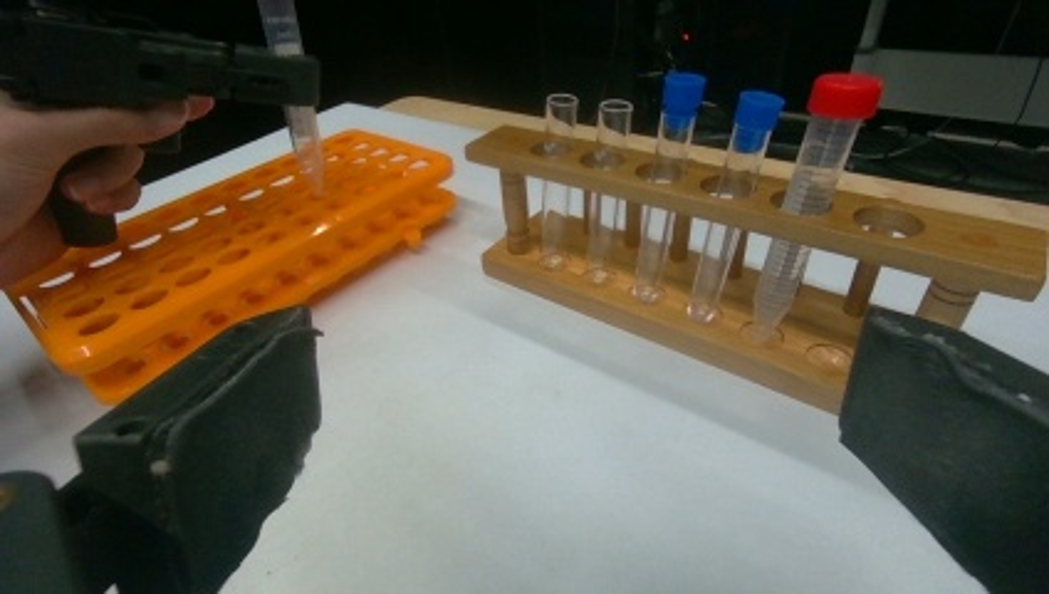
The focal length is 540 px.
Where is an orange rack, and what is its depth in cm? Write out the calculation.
Position in the image: (223, 261)
Endpoints: (45, 351), (430, 149)
Apparent span = √((430 − 45)² + (351 − 149)²) = 435 px
Physical span ≈ 24.2 cm
Depth = focal length × physical span ÷ apparent span = 540 × 24.2 ÷ 435 = 30.0 cm
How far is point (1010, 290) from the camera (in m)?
0.169
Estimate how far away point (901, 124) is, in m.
1.834
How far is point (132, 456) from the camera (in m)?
0.052
